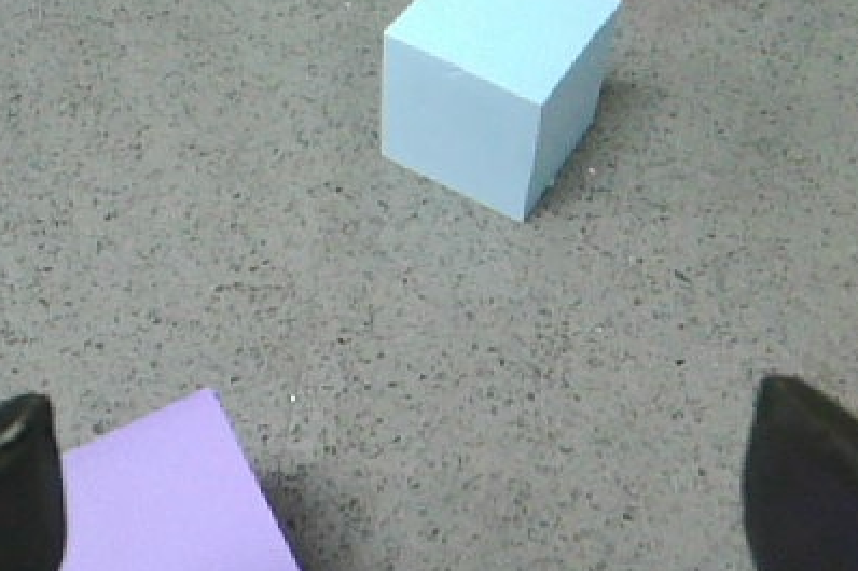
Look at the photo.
[request] How do I get my jaws over to the light purple cube located at <173, 567>? Need all three directions.
[reply] That's 5.4 centimetres left, 9.3 centimetres down and 9.2 centimetres forward.
